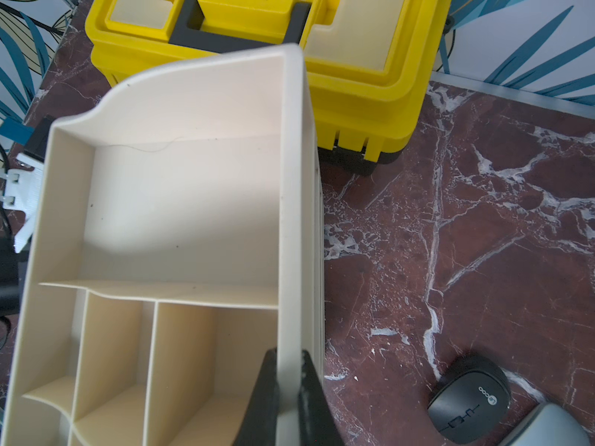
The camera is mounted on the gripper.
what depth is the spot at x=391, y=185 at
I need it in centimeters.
36.9 centimeters
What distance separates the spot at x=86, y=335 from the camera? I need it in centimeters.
12.9 centimeters
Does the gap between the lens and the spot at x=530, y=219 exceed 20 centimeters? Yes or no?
yes
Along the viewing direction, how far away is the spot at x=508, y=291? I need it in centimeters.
33.3 centimeters
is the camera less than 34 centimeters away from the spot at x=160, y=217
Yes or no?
yes
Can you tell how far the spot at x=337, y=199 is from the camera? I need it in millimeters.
375 millimeters
